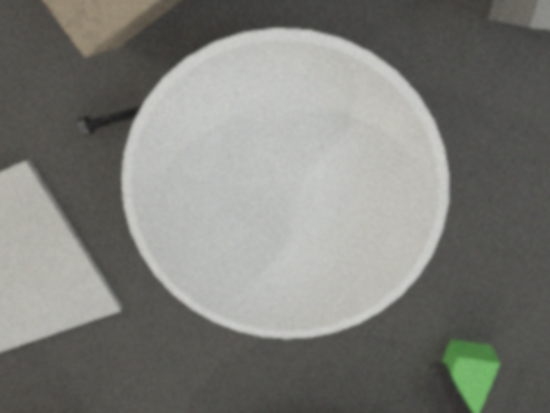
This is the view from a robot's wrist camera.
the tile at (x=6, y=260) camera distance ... 23cm
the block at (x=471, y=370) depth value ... 23cm
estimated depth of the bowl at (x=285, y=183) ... 21cm
